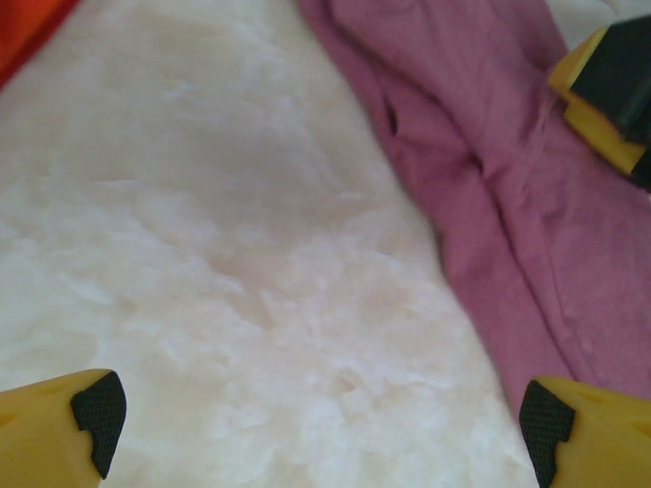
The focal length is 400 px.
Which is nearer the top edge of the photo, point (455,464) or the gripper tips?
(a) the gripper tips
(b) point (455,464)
(a) the gripper tips
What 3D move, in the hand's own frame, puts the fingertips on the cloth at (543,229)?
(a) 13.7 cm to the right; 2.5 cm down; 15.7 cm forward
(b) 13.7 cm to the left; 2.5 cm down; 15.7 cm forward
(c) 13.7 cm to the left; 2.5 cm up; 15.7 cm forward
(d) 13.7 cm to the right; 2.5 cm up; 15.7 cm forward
(a) 13.7 cm to the right; 2.5 cm down; 15.7 cm forward
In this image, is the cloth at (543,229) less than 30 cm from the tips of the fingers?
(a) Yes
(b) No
(a) Yes
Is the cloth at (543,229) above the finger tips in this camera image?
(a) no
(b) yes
(b) yes
